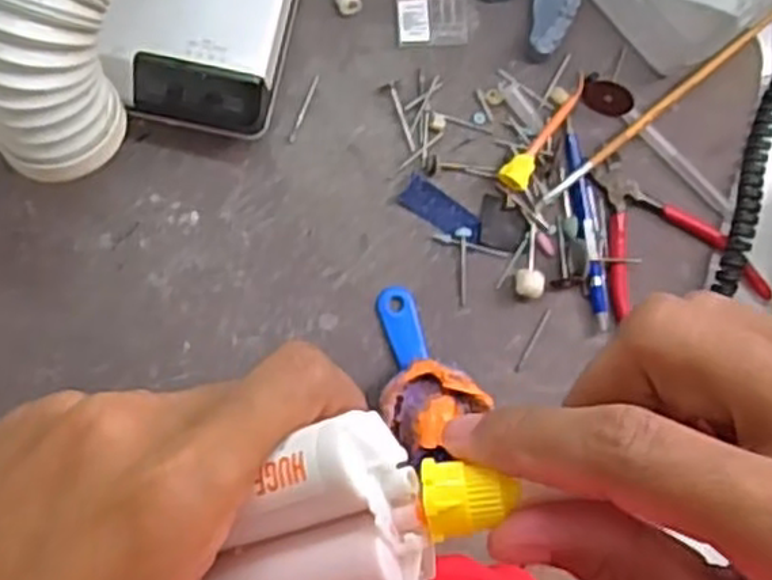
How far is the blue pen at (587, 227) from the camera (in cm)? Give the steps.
Edges: (569, 126), (607, 329)
Physical size parallel to the image plane ≈ 12.7 cm
Apparent size = √((607 - 569)² + (329 - 126)²) = 207 px
Focal length ≈ 900 px
Depth = focal length × physical size / apparent size = 900 × 12.7 / 207 = 55.2 cm
